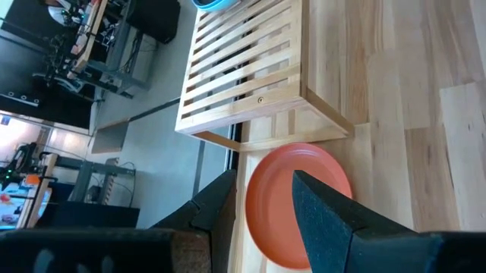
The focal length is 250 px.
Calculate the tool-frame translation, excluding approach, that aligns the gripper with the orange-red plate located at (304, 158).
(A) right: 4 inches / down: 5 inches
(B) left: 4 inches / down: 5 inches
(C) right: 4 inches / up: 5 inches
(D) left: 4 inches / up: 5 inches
A
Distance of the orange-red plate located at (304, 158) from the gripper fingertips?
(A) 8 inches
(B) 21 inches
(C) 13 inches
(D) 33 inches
C
